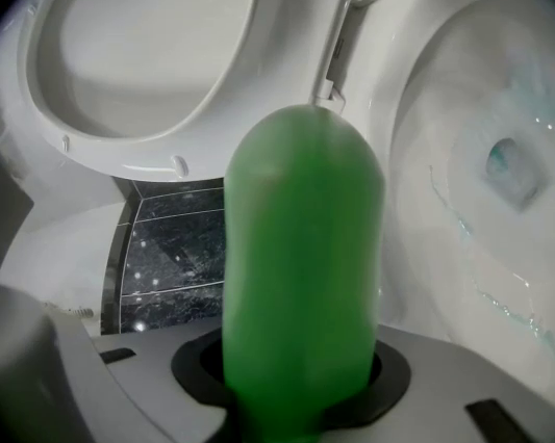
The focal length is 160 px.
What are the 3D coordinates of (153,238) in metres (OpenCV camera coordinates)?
(-0.353, 0.045, 0.390)

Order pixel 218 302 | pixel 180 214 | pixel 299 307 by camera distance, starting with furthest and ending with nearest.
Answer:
pixel 180 214, pixel 218 302, pixel 299 307

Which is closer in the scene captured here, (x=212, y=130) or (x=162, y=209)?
(x=212, y=130)

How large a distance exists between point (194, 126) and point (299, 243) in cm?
14.7

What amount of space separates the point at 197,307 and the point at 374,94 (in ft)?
1.46

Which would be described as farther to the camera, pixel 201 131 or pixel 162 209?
pixel 162 209

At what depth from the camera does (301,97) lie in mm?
122

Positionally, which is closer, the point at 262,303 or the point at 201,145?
the point at 262,303

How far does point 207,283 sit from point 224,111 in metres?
0.34

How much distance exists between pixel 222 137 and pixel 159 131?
0.06 metres

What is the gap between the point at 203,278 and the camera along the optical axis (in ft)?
1.13

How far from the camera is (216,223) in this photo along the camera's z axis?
1.461 ft

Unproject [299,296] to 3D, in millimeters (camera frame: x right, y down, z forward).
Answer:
(7, 24, 46)

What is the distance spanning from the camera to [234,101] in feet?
0.37

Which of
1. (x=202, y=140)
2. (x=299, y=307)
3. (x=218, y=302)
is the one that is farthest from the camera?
(x=218, y=302)

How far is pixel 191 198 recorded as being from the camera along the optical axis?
1.628ft

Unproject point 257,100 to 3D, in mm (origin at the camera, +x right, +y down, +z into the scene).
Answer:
(-19, -105, 118)

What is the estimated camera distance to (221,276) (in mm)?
355

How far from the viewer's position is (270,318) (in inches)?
1.81

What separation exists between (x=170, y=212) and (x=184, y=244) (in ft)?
0.46

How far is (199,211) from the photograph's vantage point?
0.46 metres

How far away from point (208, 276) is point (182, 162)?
10.87 inches

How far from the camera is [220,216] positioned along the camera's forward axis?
1.514ft
